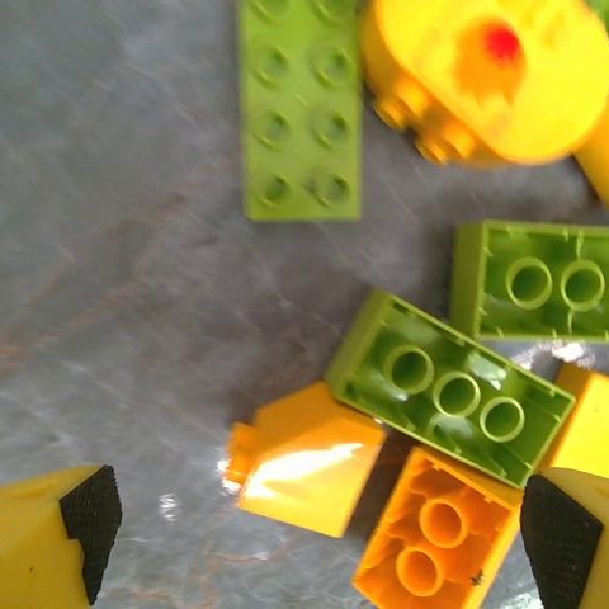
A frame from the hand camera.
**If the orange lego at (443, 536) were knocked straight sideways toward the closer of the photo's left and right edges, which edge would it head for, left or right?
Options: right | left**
right

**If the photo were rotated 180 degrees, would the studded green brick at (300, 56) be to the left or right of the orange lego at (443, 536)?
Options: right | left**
right

